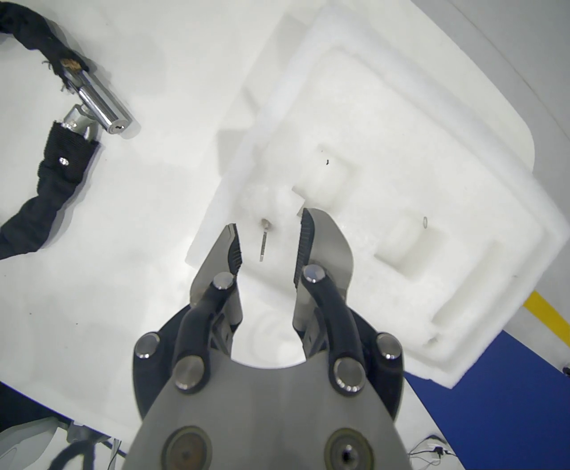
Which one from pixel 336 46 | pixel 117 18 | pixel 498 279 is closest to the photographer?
pixel 336 46

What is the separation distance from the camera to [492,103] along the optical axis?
0.178 m

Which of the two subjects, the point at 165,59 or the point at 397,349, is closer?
the point at 397,349

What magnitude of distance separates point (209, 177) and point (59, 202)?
12.8cm

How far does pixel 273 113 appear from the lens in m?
0.140

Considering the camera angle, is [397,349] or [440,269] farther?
[440,269]

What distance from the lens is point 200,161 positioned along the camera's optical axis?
7.24 inches

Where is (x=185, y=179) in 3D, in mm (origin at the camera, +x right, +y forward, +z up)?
(-80, 187, 41)

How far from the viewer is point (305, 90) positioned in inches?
5.43

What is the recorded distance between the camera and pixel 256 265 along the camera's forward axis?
169 millimetres

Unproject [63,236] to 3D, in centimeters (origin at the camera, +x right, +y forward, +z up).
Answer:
(-20.0, 19.2, -0.9)

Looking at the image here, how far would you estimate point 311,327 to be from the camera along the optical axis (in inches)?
3.08

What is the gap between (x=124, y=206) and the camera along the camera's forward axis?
18.9 cm

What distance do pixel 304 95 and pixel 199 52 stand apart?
9.8 centimetres

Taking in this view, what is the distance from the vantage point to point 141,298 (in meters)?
0.213

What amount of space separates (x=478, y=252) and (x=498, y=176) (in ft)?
0.221

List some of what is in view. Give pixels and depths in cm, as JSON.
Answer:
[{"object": "key", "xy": [263, 241], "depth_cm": 16.6}, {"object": "white foam tray", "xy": [401, 177], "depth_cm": 16.1}, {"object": "keyhole", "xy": [116, 128], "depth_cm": 16.2}]

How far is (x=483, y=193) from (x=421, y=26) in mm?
151
